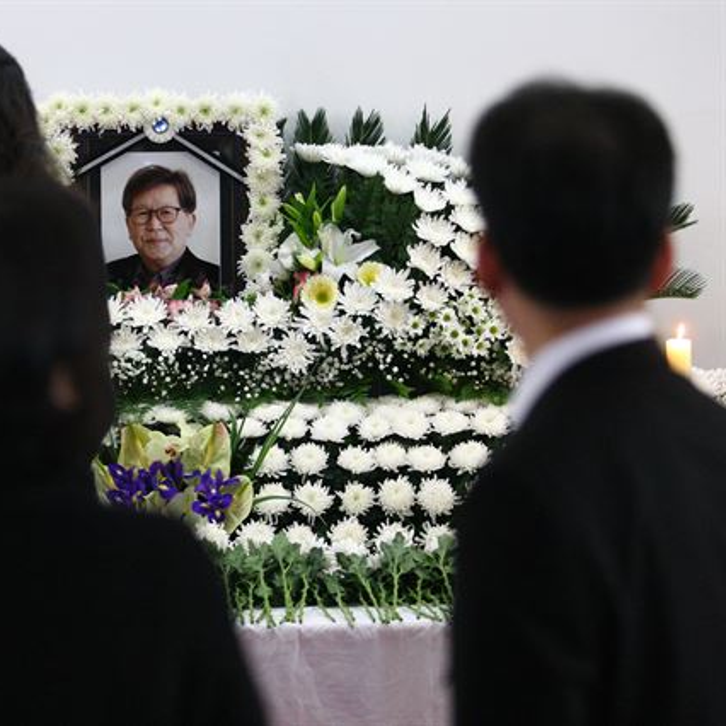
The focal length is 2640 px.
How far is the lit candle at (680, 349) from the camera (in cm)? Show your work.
Endpoints: (681, 322), (683, 374)
Physical span: about 12.5 cm
Span in pixels = sqrt((683 - 681)^2 + (374 - 322)^2) = 52 px
Depth = focal length * physical span / span in pixels = 2640 * 12.5 / 52 = 634.6 cm
